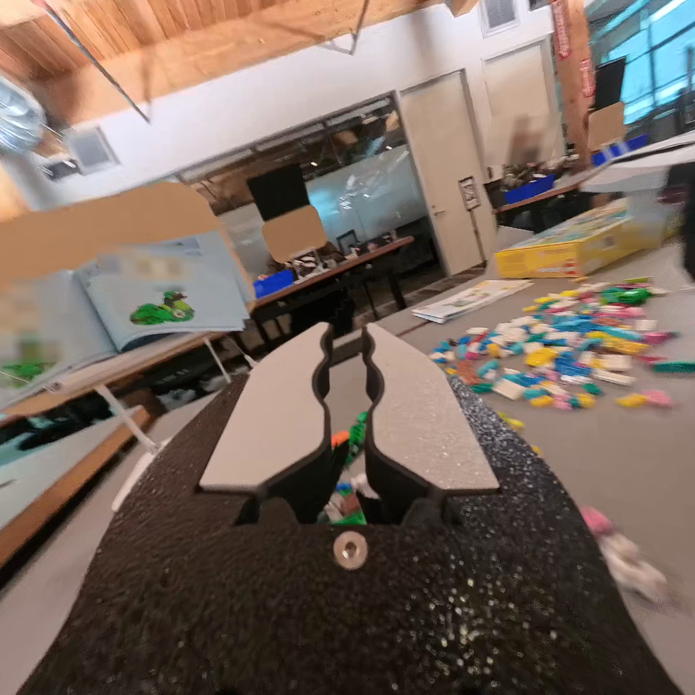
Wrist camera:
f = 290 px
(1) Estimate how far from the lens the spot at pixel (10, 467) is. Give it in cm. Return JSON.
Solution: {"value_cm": 59.3}
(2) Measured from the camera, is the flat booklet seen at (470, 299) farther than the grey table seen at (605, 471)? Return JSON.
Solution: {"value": true}
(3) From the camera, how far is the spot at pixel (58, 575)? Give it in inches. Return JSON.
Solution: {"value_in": 11.5}
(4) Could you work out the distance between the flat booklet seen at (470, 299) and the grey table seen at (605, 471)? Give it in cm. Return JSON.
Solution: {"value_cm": 45.1}
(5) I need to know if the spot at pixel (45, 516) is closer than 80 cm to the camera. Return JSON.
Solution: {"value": true}
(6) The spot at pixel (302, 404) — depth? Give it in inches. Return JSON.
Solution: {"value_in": 3.3}
